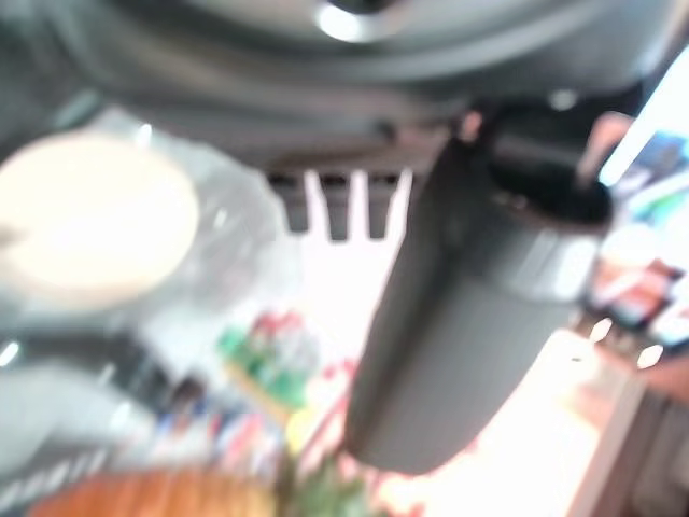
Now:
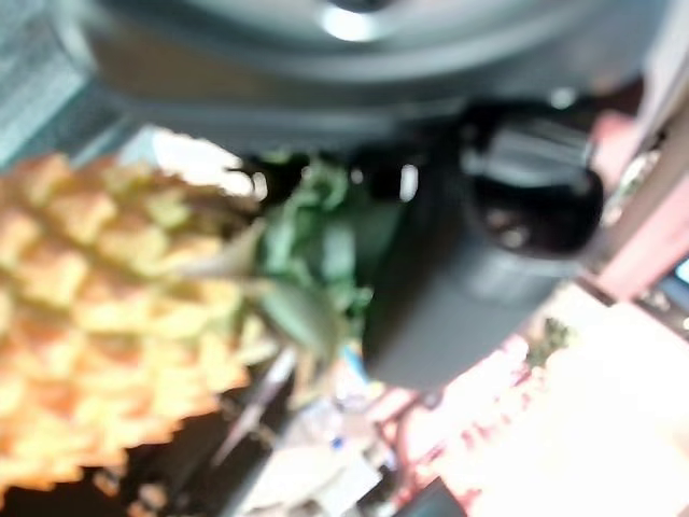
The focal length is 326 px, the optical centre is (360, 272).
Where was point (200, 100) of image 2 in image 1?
on the gripper
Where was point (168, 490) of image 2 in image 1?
out of view
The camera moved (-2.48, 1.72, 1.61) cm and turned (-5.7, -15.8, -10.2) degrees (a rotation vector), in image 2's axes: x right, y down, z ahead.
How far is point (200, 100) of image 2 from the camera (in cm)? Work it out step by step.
Same point in image 1: it moves with the camera, so can't triangulate
Estimated depth ≈ 5.6 cm
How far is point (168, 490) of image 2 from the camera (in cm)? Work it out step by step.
Same point in image 1: out of view, so can't triangulate
Estimated depth ≈ 14.8 cm
